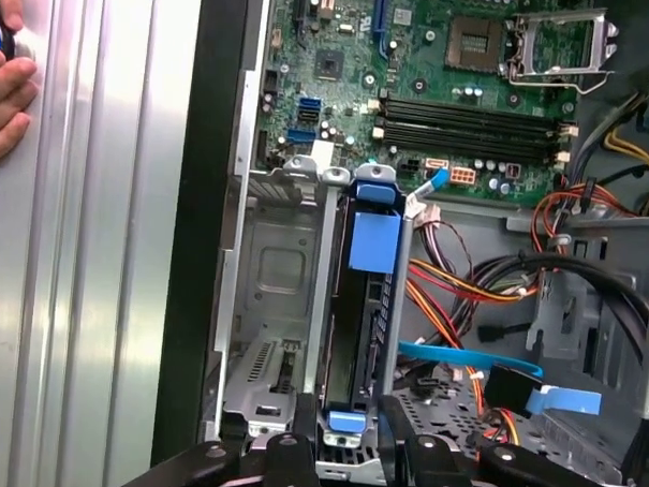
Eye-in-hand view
The disk near (368,299) appears at a camera distance of 19.7 cm.
Comparing pixel (631,236) and pixel (182,462), the smaller distance from the camera belongs to pixel (182,462).
Between pixel (490,481) and pixel (432,159), the lens is nearest to pixel (490,481).
From the camera's viewpoint, the farther of pixel (285,389) and pixel (387,445) is pixel (285,389).
The camera sees pixel (72,153) at a depth of 34.4 cm.
The distance of pixel (285,389) from the disk near (368,299) is about 8.0 cm.
